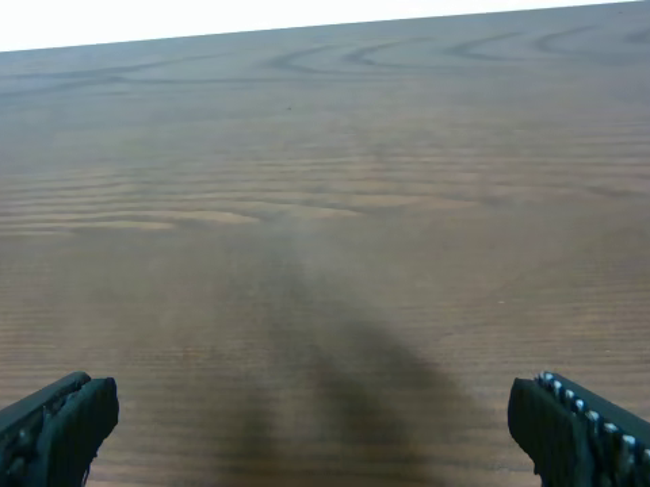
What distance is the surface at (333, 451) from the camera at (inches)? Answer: 8.2 inches
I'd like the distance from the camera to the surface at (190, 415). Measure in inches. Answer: 8.8 inches
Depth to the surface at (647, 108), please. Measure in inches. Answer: 15.3 inches
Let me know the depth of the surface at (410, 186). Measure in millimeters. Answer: 334 millimeters
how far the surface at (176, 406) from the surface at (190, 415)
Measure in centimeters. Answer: 1.0 centimeters
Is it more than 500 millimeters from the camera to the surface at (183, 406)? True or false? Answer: false
